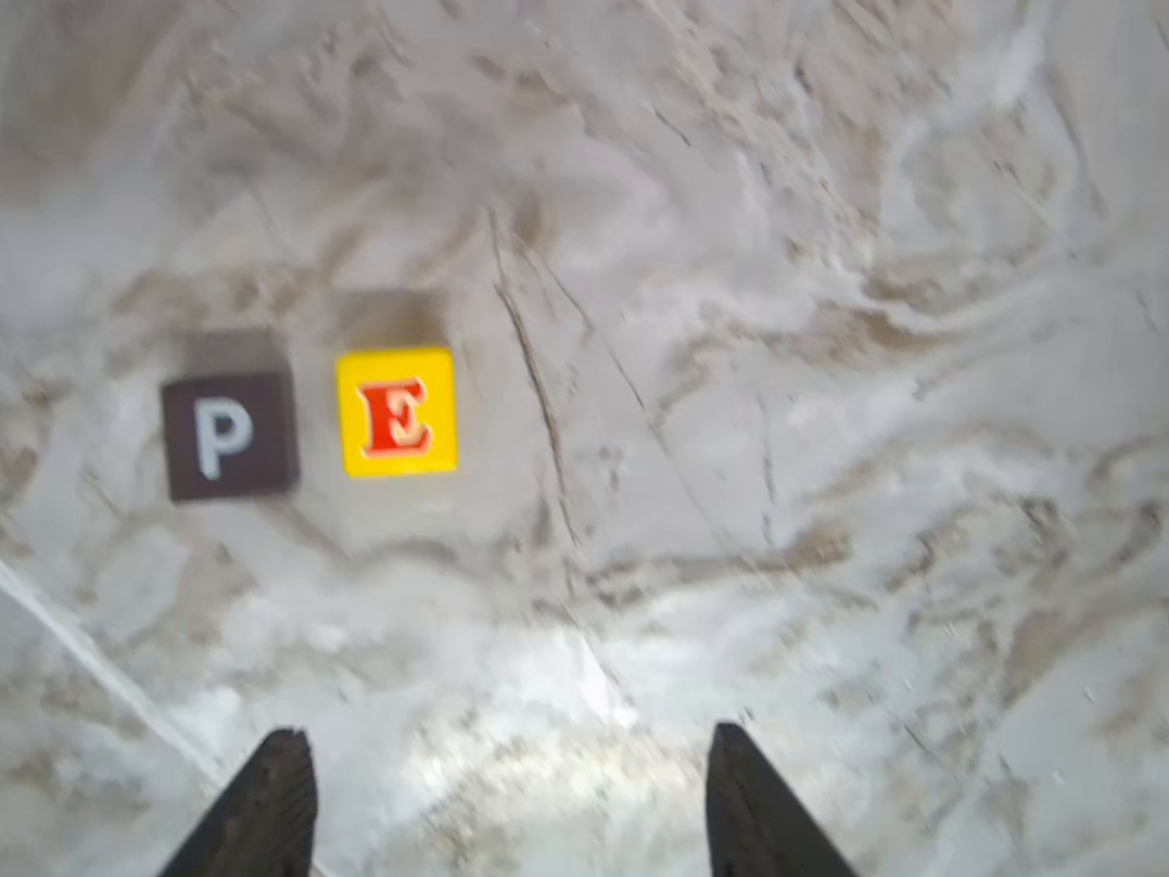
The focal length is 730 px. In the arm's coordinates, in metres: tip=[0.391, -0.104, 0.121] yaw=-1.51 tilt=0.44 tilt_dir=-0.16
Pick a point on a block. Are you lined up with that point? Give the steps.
Block: at (398, 430)
Spot straight below the gripper: (474, 524)
Error right in the picture ≈ -0.019 m
Error up in the picture ≈ 0.028 m
Picture right, in the arm's axes = (cos(yaw), sin(yaw)) = (cos(-1.51), sin(-1.51)) = (0.061, -0.998)
Picture up, in the arm's axes = (-sin(yaw), cos(yaw)) = (0.998, 0.061)
Move = error right * picture right + error up * picture up = -0.019 * (0.061, -0.998) + 0.028 * (0.998, 0.061) = (0.027, 0.021) m
Target = tip + move = (0.391, -0.104) + (0.027, 0.021) = (0.418, -0.083) m
Length of the move = sqrt(0.027^2 + 0.021^2) = 0.034 m
Lined up (within 0.02 m)? 0.034 >= 0.02, so no
